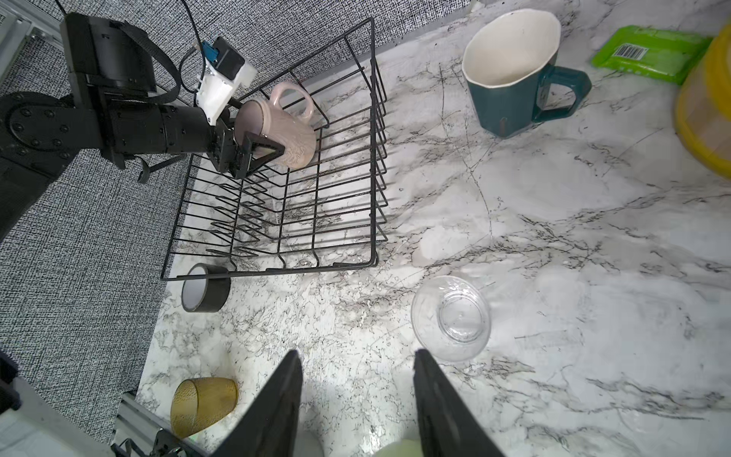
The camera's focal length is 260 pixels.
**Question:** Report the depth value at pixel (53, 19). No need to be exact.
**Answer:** 57cm

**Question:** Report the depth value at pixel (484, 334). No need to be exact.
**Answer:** 29cm

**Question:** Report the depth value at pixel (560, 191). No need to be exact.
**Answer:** 29cm

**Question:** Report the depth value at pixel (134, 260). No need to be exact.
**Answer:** 69cm

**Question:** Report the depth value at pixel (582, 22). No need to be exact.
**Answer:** 33cm

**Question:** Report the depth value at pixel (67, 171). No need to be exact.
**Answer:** 60cm

